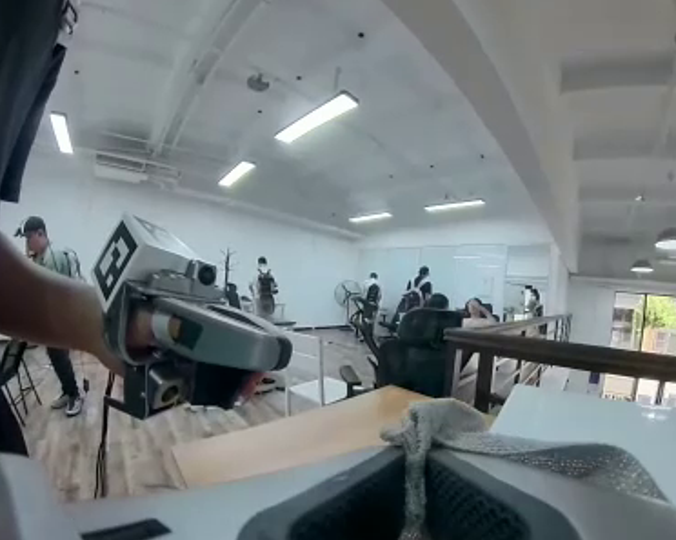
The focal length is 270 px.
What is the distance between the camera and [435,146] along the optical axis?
14.012 ft

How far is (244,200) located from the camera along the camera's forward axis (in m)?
5.76

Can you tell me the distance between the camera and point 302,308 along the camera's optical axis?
654.1cm

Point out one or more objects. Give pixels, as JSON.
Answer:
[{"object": "cloth", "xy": [469, 442]}]

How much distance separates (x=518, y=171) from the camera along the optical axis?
5.787 ft

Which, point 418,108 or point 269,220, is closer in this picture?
point 418,108

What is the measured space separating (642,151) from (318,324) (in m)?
7.16

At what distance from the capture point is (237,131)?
4518mm

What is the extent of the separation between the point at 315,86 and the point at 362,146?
156.5 centimetres

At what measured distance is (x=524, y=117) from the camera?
1.26 metres

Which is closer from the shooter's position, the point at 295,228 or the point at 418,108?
the point at 418,108

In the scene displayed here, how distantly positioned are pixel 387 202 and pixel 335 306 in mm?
2847

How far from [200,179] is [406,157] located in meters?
3.84

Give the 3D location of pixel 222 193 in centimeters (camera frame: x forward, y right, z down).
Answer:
(552.2, -227.9, -149.6)

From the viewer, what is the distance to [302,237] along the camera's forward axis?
6633 millimetres

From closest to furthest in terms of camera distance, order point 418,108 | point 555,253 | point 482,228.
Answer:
point 418,108, point 555,253, point 482,228

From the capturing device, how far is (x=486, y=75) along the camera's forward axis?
102.9 centimetres

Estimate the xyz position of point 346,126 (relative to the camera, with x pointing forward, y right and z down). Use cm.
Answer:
(411.3, 4.2, -217.8)
